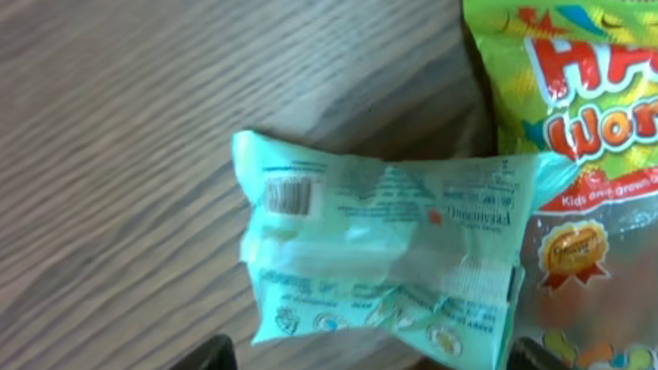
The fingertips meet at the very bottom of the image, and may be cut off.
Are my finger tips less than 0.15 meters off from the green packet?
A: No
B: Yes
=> B
